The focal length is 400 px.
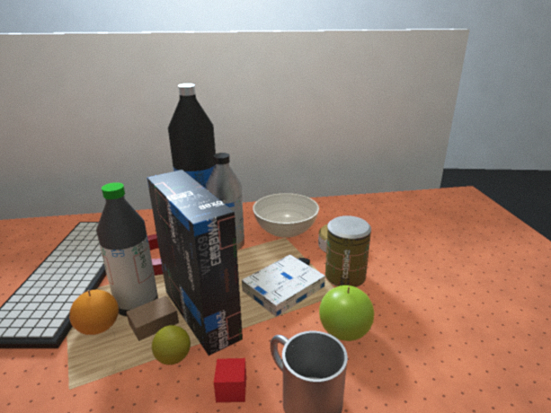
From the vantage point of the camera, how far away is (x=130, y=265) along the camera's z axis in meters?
0.61

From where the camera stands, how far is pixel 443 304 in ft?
2.19

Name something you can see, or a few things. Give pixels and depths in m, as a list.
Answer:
- keyboard [47, 296]: 0.676 m
- box [198, 258]: 0.503 m
- mug [311, 364]: 0.527 m
- bowl [286, 213]: 0.930 m

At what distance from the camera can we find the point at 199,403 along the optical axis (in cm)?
51.1

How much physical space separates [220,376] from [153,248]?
0.39m

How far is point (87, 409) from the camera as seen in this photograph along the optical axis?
0.51 m

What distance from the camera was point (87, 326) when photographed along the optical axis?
23.18 inches

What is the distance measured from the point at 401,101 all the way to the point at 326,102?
218 mm

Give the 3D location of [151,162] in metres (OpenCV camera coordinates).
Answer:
(-0.339, -0.122, 1.117)

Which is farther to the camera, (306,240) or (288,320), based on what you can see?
(306,240)

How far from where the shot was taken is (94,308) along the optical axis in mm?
592

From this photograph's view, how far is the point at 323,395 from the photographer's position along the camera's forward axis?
449mm

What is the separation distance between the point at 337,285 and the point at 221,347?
0.760ft

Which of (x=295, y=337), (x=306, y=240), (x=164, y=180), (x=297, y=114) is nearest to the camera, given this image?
(x=295, y=337)

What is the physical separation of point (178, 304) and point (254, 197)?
59.4 centimetres

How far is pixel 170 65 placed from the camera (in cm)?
101.4

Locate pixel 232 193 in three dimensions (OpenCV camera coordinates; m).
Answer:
(-0.081, -0.025, 0.763)
